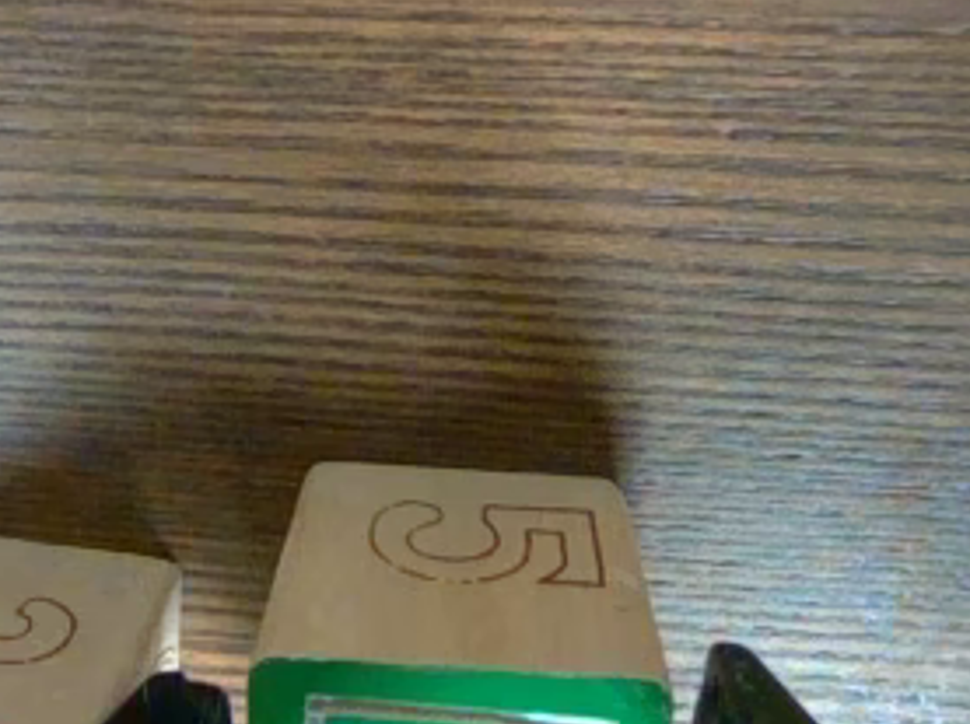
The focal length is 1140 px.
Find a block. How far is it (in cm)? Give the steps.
Pixel: (460, 701)
Edge pixels: (250, 711), (667, 711)
Span in pixels = 667 − 250 = 417 px
True span ≈ 3.0 cm
Distance from the camera = focal length × true span / span in pixels = 1140 × 3.0 / 417 = 8.2 cm
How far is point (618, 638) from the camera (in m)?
0.085
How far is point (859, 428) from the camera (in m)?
0.105
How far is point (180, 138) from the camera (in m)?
0.099
